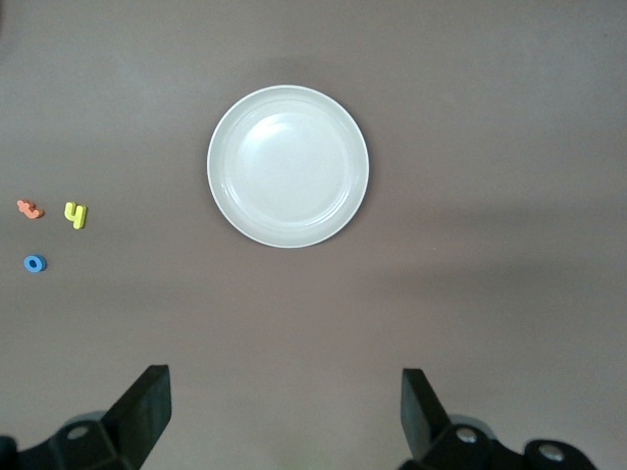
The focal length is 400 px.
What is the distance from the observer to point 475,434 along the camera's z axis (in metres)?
0.103

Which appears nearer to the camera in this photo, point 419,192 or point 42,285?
point 419,192

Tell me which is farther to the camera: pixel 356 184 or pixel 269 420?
pixel 269 420

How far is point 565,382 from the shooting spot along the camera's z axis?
22.19 inches

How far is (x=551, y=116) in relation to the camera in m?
0.476

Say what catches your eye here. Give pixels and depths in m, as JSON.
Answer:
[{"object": "beige plate", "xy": [288, 164], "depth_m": 0.500}]

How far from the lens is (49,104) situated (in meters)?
0.500

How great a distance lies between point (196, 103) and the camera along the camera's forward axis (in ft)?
1.614

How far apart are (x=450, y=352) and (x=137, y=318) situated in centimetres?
45.3

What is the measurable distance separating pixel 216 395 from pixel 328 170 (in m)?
0.377

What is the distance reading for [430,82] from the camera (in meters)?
0.473

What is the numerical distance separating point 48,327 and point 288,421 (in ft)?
1.259

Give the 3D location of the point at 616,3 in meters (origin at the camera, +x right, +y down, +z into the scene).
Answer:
(0.344, -0.263, 0.443)

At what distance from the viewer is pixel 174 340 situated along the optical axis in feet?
1.892

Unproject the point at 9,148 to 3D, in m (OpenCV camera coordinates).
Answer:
(-0.400, -0.114, 0.517)

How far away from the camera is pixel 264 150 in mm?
496

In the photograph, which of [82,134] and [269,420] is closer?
[82,134]

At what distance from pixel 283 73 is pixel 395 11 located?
0.148 metres
